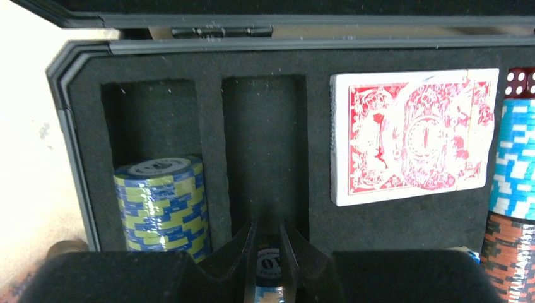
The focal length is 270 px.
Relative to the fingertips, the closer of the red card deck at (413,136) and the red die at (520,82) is the red card deck.
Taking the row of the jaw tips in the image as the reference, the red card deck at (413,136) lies above it.
